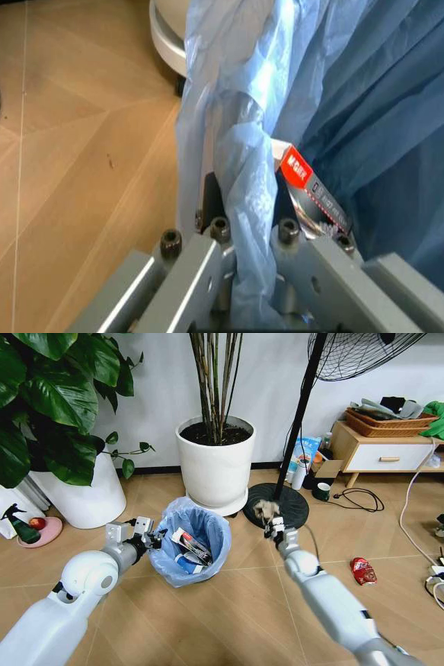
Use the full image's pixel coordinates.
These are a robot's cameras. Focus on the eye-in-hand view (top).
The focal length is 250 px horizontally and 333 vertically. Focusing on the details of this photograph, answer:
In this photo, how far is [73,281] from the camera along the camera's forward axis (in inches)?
18.18

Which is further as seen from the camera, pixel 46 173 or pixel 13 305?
pixel 46 173

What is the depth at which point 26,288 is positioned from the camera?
45.0cm

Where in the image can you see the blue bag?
(238,172)

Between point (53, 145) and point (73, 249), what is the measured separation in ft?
0.697

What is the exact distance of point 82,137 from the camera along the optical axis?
594 millimetres

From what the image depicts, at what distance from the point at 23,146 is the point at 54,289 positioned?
28.5 centimetres

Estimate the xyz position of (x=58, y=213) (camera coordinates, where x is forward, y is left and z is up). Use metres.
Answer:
(0.513, 0.343, -0.074)

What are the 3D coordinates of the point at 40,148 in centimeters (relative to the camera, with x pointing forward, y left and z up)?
(57.3, 42.7, 3.1)

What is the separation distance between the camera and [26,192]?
52.6 centimetres

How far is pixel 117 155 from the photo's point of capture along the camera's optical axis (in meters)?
0.582

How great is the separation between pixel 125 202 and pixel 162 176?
9.0 centimetres

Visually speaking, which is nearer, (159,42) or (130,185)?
(130,185)

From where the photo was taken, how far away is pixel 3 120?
59.9 cm

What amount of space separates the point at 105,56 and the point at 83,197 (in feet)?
1.141

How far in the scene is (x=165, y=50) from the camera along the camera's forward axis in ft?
2.031

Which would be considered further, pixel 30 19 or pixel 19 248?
pixel 30 19

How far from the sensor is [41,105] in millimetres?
626
